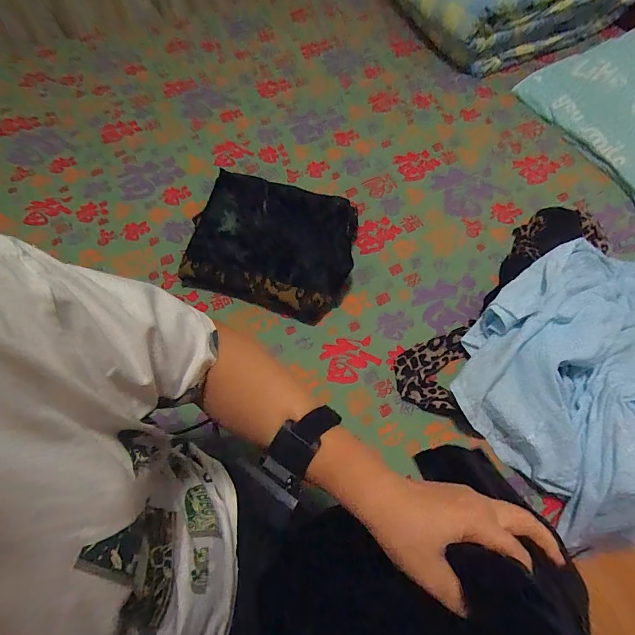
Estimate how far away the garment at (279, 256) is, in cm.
72.2
